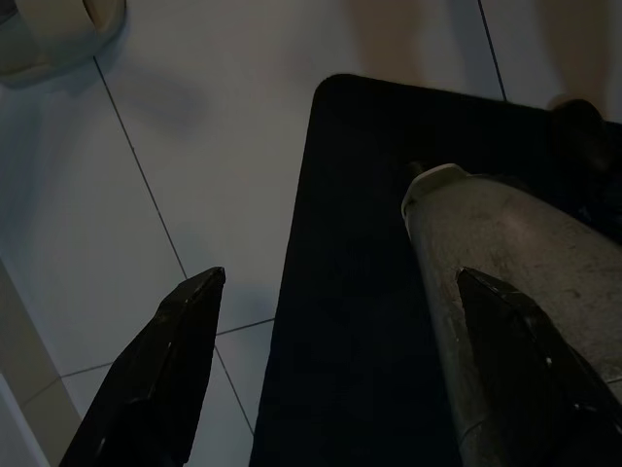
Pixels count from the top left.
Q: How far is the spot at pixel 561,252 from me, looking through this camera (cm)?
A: about 11.3cm
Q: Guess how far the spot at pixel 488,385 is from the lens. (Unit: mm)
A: about 91mm
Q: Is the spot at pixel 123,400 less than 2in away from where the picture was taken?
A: nope
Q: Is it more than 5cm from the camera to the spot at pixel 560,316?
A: yep
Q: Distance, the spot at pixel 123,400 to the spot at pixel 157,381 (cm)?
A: about 0.6cm
